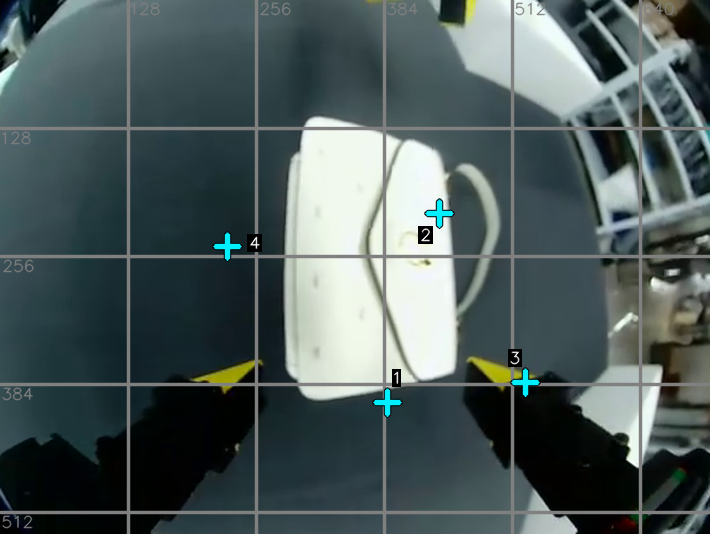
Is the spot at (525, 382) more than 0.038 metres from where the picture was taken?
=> yes
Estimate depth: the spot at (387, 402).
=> 0.238 metres
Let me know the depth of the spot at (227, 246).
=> 0.215 metres
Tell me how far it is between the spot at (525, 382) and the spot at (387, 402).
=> 0.189 metres
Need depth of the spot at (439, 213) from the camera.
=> 0.218 metres
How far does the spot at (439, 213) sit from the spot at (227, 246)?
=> 0.178 metres
